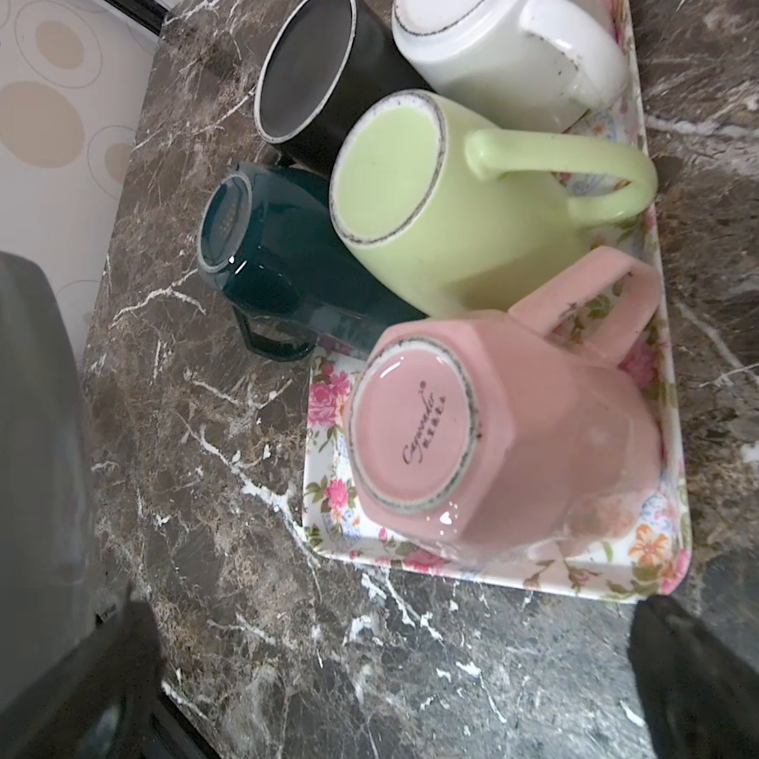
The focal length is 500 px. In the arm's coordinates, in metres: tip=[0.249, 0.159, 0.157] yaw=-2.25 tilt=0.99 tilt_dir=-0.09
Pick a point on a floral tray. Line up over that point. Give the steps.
Floral tray: pixel (637, 564)
Going straight down, the gripper lands at: (633, 569)
Offset right in the picture ≈ 0.002 m
Offset up in the picture ≈ 0.001 m
Picture right, in the arm's axes = (cos(yaw), sin(yaw)) = (cos(-2.25), sin(-2.25)) = (-0.628, -0.778)
Picture up, in the arm's axes = (-sin(yaw), cos(yaw)) = (0.778, -0.628)
Move = offset right · picture right + offset up · picture up = 0.002 · (-0.628, -0.778) + 0.001 · (0.778, -0.628) = (0.000, -0.002) m
New position = tip + move = (0.249, 0.159) + (0.000, -0.002) = (0.249, 0.157) m
Length of the move = √(0.000² + (-0.002)²) = 0.002 m
Already lined up (within 0.02 m)? 0.002 < 0.02, so yes
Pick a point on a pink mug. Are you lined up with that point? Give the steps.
Pink mug: pixel (501, 427)
Going straight down, the gripper lands at: (633, 569)
Offset right in the picture ≈ 0.005 m, after correcting for the viewing angle (in raw pixels, the point is left of the landing spot)
Offset up in the picture ≈ 0.039 m
Picture right, in the arm's axes = (cos(yaw), sin(yaw)) = (cos(-2.25), sin(-2.25)) = (-0.628, -0.778)
Picture up, in the arm's axes = (-sin(yaw), cos(yaw)) = (0.778, -0.628)
Move = offset right · picture right + offset up · picture up = 0.005 · (-0.628, -0.778) + 0.039 · (0.778, -0.628) = (0.027, -0.028) m
New position = tip + move = (0.249, 0.159) + (0.027, -0.028) = (0.276, 0.131) m
Length of the move = √(0.027² + (-0.028)²) = 0.039 m
Lined up (within 0.02 m)? 0.039 ≥ 0.02, so no
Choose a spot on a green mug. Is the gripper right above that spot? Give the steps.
Green mug: pixel (456, 218)
Going straight down, the gripper lands at: (633, 569)
Offset right in the picture ≈ -0.017 m
Offset up in the picture ≈ 0.110 m
Picture right, in the arm's axes = (cos(yaw), sin(yaw)) = (cos(-2.25), sin(-2.25)) = (-0.628, -0.778)
Picture up, in the arm's axes = (-sin(yaw), cos(yaw)) = (0.778, -0.628)
Move = offset right · picture right + offset up · picture up = -0.017 · (-0.628, -0.778) + 0.110 · (0.778, -0.628) = (0.096, -0.056) m
New position = tip + move = (0.249, 0.159) + (0.096, -0.056) = (0.345, 0.103) m
Length of the move = √(0.096² + (-0.056)²) = 0.111 m
Lined up (within 0.02 m)? 0.111 ≥ 0.02, so no
